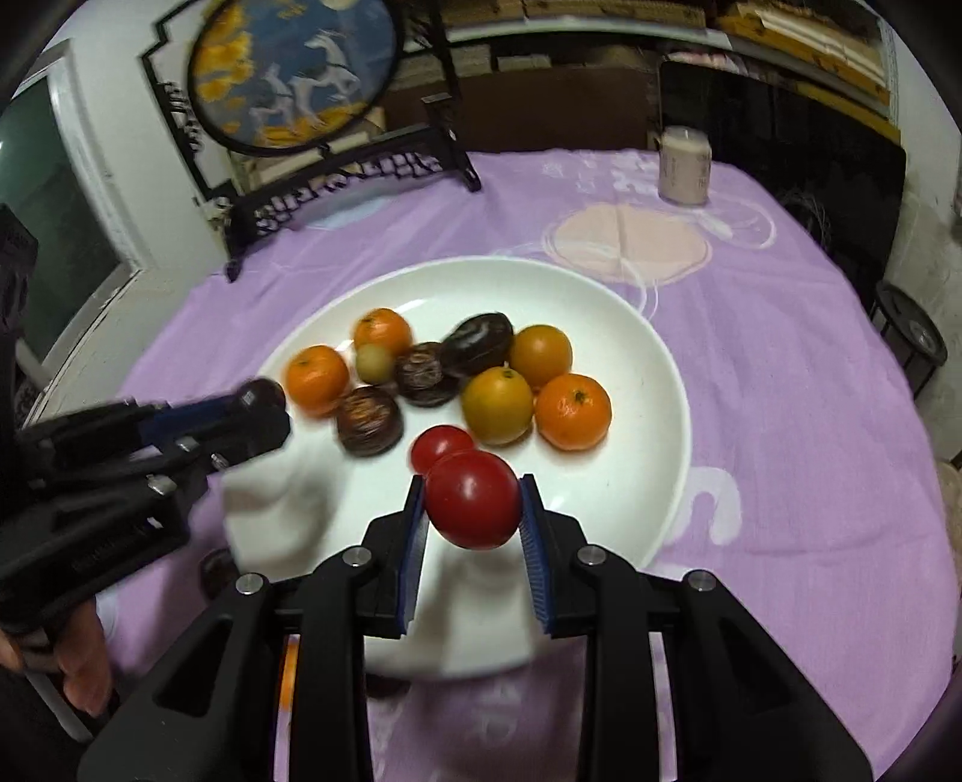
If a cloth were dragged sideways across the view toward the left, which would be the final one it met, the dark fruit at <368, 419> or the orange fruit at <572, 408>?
the dark fruit
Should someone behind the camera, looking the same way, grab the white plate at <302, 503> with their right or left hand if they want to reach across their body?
right
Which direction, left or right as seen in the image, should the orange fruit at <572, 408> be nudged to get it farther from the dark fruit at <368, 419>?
right
